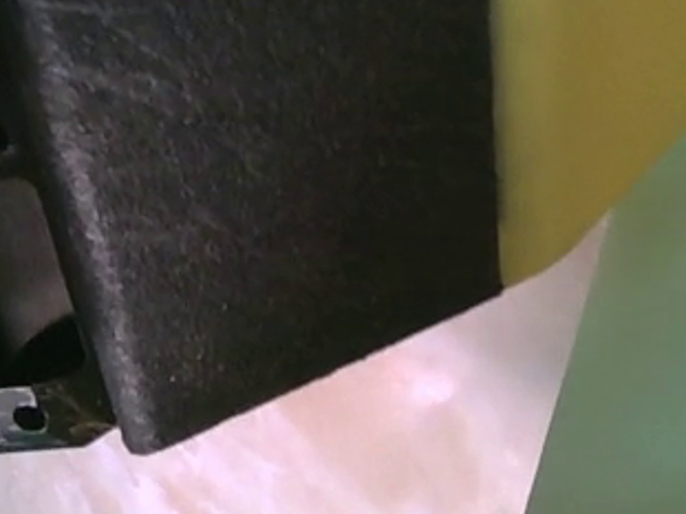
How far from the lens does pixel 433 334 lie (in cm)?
12.8

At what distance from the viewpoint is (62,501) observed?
0.267 metres

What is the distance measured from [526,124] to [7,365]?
0.045m

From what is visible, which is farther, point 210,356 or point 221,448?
point 221,448

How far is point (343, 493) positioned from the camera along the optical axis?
153 mm

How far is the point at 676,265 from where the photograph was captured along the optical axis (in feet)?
0.312

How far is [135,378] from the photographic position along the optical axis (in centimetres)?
5.6

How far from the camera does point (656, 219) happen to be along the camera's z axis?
96 mm

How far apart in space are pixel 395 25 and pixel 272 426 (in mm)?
124

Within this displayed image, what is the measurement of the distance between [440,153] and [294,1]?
0.014m

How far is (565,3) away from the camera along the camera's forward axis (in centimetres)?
5.8

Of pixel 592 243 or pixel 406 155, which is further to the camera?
pixel 592 243

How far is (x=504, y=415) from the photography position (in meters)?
0.120

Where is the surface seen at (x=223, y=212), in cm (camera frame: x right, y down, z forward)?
(-0.7, -0.3, 5.3)

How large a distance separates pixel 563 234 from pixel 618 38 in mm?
15

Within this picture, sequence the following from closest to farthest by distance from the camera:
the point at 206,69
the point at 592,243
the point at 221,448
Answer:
the point at 206,69
the point at 592,243
the point at 221,448

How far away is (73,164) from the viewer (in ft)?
0.164

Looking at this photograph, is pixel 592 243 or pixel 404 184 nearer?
pixel 404 184

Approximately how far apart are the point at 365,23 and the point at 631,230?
0.188 ft

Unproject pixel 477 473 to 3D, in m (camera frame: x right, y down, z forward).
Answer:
(0.020, 0.032, 0.126)

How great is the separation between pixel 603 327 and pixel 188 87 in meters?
0.070

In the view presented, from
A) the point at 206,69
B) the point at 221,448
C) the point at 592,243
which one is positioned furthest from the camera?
the point at 221,448

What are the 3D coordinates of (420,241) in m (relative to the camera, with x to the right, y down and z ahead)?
(0.005, -0.001, 0.059)
